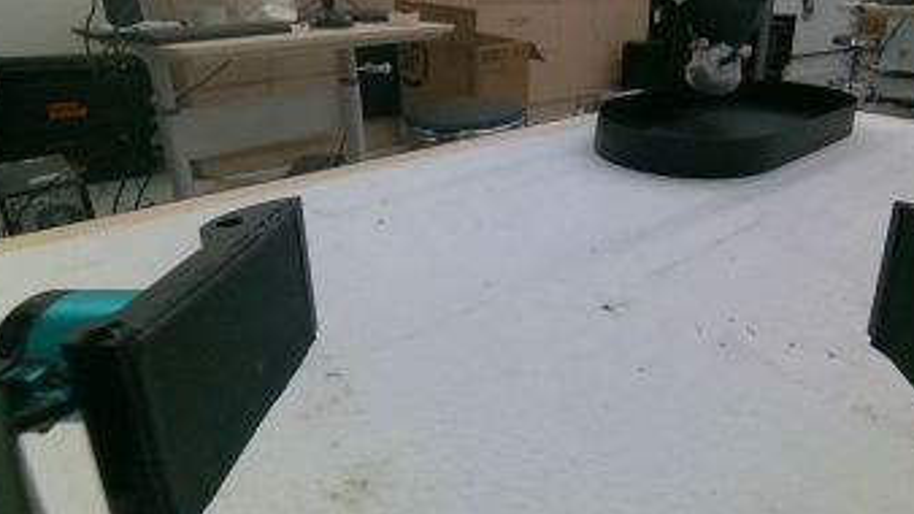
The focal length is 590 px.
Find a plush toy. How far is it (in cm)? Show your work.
Position in the image: (726, 1)
Endpoints: (687, 4), (756, 27)
Size in pixels = √((756 − 687)² + (27 − 4)²) = 73 px
Physical size ≈ 6.6 cm
Distance = focal length × physical size ÷ size in pixels = 590 × 6.6 ÷ 73 = 53.3 cm
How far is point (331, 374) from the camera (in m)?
0.215
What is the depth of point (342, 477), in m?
0.171
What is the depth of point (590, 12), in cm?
328.3
